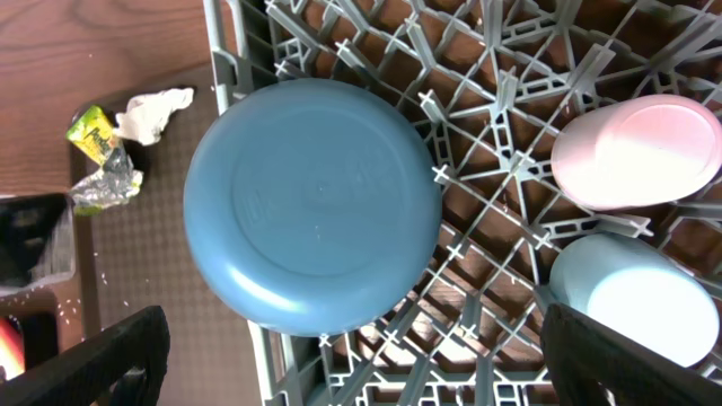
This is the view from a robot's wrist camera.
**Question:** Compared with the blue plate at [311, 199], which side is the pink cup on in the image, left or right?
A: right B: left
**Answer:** A: right

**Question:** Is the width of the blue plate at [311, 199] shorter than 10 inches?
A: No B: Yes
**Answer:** B: Yes

